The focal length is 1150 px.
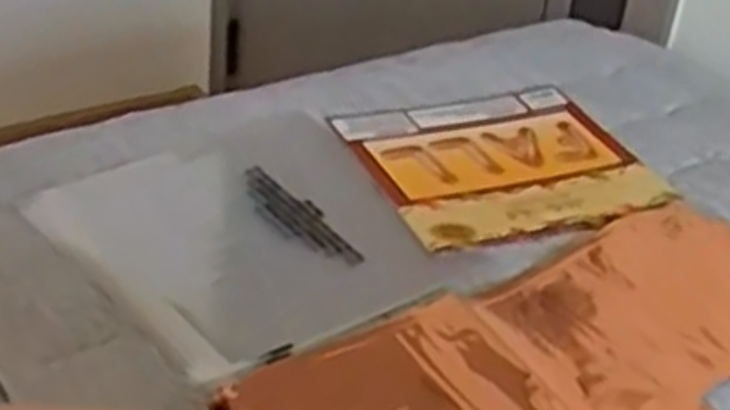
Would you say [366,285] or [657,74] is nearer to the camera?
[366,285]

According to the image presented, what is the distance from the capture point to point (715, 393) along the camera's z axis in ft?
2.013

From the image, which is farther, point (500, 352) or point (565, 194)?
point (565, 194)

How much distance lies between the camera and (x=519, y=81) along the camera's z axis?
874 millimetres

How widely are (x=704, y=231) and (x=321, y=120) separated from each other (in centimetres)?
26.6

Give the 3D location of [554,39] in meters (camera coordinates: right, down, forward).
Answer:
(0.156, -0.136, 0.939)

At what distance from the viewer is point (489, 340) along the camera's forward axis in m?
0.606

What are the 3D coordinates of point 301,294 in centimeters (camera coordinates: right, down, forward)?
(-3.5, 5.0, 64.3)

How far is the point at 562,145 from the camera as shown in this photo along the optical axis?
0.806 metres

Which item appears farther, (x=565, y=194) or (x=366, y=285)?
(x=565, y=194)

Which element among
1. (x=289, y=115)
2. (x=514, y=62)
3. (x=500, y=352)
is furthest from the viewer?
(x=514, y=62)

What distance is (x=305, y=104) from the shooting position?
2.654 ft

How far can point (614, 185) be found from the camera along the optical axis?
771 mm

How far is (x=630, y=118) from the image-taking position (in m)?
0.852

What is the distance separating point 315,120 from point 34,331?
25.3 cm

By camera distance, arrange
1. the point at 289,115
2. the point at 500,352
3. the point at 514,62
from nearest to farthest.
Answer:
the point at 500,352 < the point at 289,115 < the point at 514,62

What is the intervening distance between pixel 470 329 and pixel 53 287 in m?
0.227

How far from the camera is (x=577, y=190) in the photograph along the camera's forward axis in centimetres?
76.1

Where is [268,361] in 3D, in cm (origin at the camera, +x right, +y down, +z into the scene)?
(-4.9, 7.9, 59.1)

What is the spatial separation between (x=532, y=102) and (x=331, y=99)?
151mm

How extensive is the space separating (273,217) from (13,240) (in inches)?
5.96

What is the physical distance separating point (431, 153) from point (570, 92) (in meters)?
0.153

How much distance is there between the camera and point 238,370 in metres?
0.586
